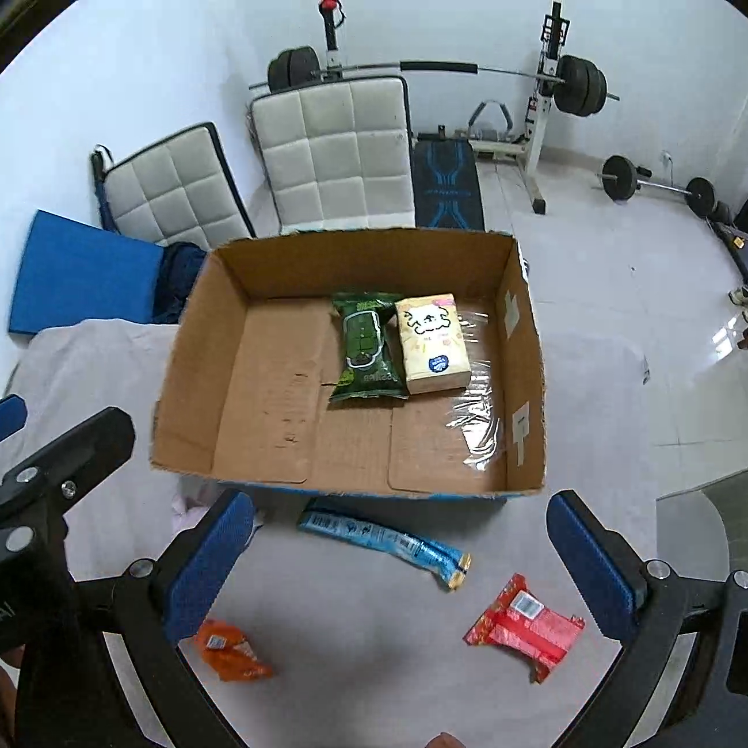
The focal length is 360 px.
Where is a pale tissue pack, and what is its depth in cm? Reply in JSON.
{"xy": [433, 346], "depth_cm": 33.5}
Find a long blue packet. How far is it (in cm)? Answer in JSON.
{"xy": [384, 541], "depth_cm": 30.7}
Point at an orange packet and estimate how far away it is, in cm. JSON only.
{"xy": [232, 651], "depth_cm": 24.9}
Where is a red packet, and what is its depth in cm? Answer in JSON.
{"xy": [525, 628], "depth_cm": 25.5}
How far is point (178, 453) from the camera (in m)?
0.29
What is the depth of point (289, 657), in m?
0.27
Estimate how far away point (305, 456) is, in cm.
35.1
